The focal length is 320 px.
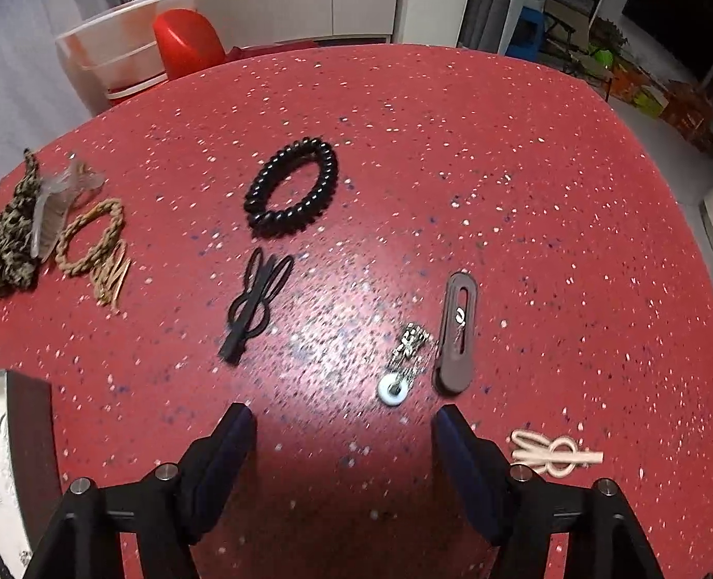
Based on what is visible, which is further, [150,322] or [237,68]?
[237,68]

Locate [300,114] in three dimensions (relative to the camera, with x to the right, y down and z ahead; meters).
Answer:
(-0.036, -0.121, 0.194)

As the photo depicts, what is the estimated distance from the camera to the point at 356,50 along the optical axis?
242 millimetres

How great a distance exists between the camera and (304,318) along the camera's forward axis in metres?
0.138

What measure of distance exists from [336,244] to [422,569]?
0.509ft

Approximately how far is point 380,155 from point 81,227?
0.201m

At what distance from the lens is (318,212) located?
0.160 metres

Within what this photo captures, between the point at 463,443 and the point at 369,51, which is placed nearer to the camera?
the point at 463,443

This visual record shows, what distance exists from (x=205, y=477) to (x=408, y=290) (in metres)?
0.112

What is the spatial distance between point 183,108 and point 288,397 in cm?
23.8

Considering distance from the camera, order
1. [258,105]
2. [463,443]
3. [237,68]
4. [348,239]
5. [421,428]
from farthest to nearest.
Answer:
[237,68] → [258,105] → [348,239] → [421,428] → [463,443]

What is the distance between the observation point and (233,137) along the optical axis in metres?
0.185

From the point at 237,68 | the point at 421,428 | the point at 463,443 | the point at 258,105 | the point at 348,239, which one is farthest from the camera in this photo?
the point at 237,68

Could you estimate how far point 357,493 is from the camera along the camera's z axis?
11.0 centimetres

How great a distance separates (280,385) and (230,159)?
138mm

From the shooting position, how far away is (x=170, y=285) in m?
0.141

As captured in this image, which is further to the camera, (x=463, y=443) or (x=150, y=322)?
(x=150, y=322)

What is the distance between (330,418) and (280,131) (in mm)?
172

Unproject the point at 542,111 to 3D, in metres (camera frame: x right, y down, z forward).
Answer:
(0.167, -0.166, 0.224)

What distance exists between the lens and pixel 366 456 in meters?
0.116

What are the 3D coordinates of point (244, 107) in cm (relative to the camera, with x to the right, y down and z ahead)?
(-8.0, -13.8, 20.1)

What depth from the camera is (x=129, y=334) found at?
130 millimetres

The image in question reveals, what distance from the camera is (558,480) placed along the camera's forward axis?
112 mm
